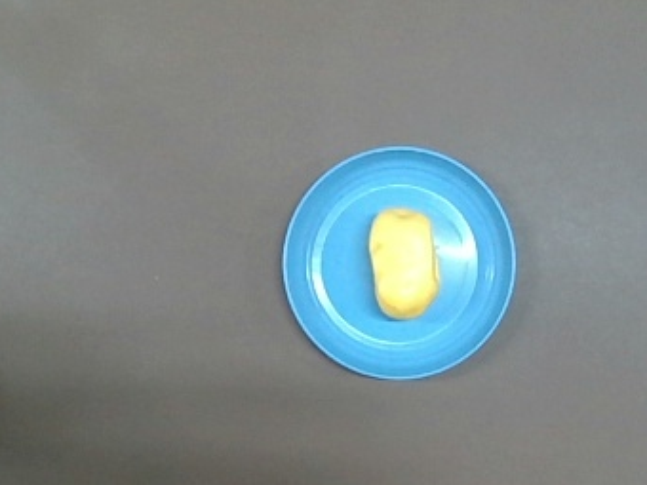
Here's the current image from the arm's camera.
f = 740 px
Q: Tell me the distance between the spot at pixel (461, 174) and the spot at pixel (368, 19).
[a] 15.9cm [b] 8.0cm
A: a
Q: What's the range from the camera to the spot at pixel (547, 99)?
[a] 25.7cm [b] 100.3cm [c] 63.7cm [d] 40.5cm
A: c
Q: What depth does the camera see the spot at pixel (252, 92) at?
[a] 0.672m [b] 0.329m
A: a
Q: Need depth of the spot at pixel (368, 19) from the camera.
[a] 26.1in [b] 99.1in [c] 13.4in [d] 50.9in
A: a
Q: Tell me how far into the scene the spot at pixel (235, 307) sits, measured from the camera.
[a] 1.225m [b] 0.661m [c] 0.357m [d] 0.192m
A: b
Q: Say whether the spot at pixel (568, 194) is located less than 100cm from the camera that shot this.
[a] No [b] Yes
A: b
